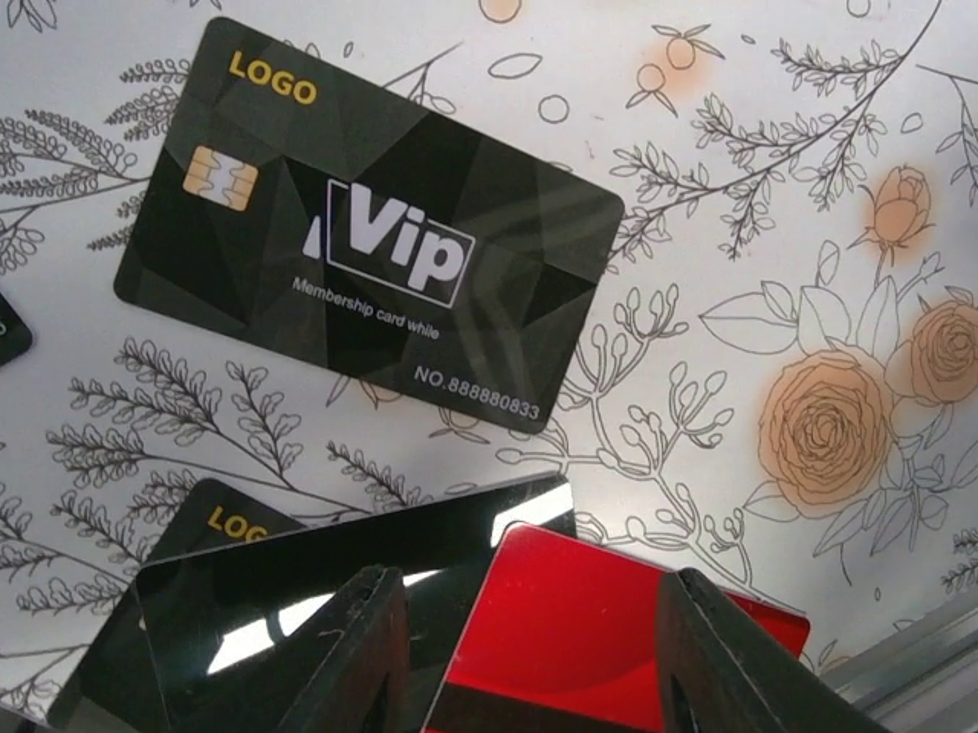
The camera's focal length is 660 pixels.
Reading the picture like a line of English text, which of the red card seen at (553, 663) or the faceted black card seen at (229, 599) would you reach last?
the red card

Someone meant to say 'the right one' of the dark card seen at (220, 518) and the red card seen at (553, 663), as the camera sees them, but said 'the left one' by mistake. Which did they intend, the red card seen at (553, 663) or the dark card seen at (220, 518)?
the red card

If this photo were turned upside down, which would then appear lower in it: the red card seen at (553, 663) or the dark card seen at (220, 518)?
the dark card

